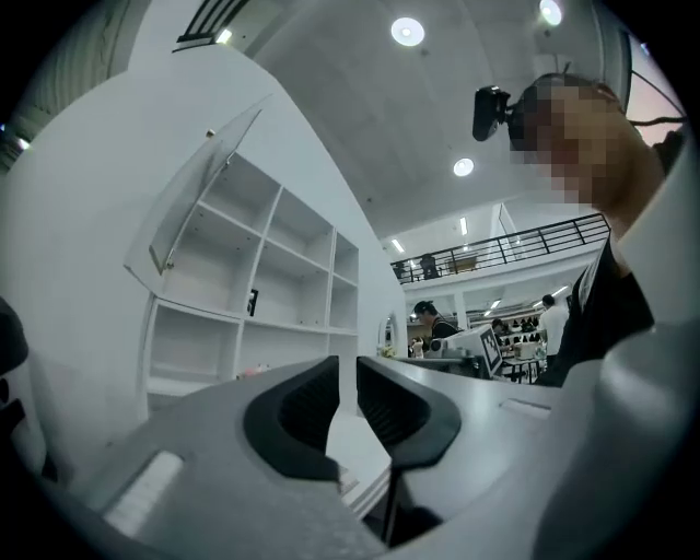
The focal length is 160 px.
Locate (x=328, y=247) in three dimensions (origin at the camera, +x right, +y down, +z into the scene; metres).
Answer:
(-0.125, -0.183, 0.979)

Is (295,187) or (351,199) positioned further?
(351,199)

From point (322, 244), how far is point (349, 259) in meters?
0.27

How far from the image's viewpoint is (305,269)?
0.89 meters

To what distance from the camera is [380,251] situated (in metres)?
2.33

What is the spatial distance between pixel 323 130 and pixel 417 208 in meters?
3.61

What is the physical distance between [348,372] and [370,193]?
5.47 metres

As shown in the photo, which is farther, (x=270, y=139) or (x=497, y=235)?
(x=497, y=235)

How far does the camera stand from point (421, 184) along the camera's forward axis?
15.253 feet

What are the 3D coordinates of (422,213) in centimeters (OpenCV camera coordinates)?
(235.4, -207.1, 486.0)

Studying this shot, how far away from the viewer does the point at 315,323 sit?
2.771ft

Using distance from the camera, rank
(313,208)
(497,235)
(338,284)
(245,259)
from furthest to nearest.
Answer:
1. (497,235)
2. (338,284)
3. (313,208)
4. (245,259)

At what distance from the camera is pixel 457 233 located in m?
5.41

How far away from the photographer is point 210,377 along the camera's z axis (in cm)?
49.0

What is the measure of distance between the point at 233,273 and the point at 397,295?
2.32 m

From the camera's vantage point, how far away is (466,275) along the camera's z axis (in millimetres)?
3678

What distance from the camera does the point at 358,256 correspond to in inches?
47.12
